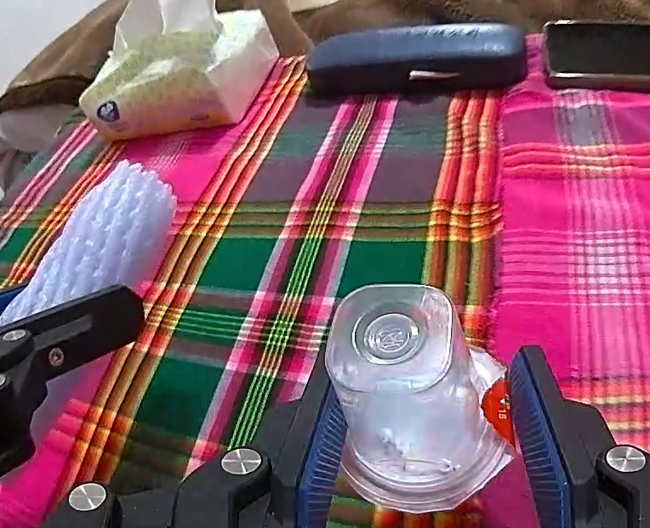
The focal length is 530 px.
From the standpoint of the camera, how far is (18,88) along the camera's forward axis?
0.66 metres

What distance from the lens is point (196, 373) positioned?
0.717 feet

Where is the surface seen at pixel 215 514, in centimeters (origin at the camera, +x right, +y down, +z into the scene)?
(-1.7, 3.5, 6.8)

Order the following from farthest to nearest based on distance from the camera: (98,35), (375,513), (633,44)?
(98,35) → (633,44) → (375,513)

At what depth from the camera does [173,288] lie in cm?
25.9

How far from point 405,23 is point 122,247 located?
41.5cm

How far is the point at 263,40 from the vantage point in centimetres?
37.5

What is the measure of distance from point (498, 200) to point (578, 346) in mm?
85

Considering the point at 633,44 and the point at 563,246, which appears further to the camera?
the point at 633,44

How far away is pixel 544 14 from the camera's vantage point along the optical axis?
0.42 m

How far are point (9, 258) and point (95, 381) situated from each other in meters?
0.17

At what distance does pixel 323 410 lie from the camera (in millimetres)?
99

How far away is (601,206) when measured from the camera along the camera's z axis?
0.687 ft

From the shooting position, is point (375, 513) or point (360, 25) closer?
point (375, 513)

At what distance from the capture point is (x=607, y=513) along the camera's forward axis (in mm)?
63

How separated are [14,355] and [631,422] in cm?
18.1

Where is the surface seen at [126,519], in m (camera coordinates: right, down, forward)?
(-0.033, 0.041, 0.073)

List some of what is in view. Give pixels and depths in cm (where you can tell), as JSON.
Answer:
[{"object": "dark blue glasses case", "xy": [417, 56]}, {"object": "clear plastic cup", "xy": [404, 392]}, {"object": "tissue pack", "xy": [183, 77], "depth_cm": 32.9}, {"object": "plaid cloth", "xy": [649, 264], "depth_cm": 18.2}]
